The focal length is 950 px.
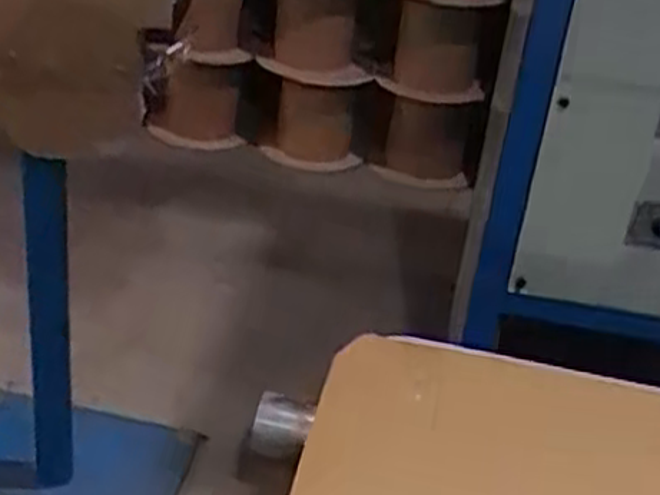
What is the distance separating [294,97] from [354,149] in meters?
0.37

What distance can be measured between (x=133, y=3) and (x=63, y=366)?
68.5 cm

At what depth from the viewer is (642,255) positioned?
1.49 meters

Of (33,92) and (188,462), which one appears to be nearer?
(33,92)

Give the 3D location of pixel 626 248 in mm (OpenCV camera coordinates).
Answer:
(458, 0, 1488)

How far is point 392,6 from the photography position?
238.6 centimetres

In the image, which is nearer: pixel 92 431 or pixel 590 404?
pixel 590 404

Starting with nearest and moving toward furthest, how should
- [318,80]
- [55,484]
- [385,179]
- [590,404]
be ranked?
[590,404], [55,484], [318,80], [385,179]

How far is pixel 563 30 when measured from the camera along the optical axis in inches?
54.84

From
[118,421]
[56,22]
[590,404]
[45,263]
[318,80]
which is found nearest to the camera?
[590,404]

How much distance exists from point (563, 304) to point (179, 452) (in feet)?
2.56

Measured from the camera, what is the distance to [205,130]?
8.773 ft

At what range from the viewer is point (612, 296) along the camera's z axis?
1.53m

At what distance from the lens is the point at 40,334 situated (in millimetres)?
1527

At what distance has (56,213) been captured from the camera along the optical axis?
1385mm

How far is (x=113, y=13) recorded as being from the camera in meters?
1.14

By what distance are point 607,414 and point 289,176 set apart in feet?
6.16

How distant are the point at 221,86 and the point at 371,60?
16.57 inches

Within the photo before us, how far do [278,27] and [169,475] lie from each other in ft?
3.92

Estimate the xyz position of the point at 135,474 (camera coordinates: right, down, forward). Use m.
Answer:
(-0.360, 0.418, 1.763)

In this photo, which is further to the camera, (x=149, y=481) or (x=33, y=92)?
(x=149, y=481)

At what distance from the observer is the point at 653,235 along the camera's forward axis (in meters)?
1.50

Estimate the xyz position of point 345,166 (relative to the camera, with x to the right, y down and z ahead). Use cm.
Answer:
(4.7, -24.5, 286.6)
